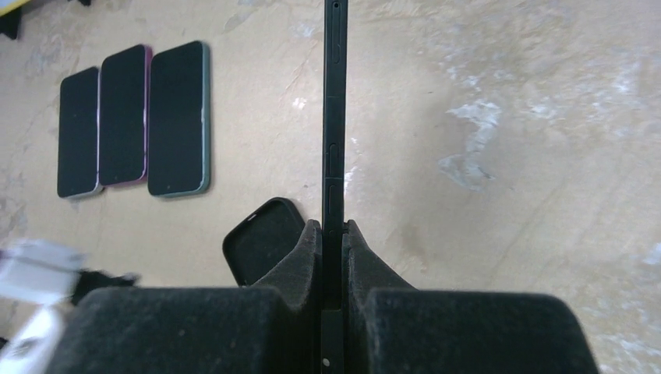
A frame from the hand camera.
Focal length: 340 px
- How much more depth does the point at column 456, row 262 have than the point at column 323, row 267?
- 119mm.
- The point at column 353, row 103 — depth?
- 259mm.
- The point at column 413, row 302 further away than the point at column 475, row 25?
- No.
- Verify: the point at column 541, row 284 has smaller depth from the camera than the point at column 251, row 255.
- Yes.
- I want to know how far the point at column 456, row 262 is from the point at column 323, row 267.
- 147mm.
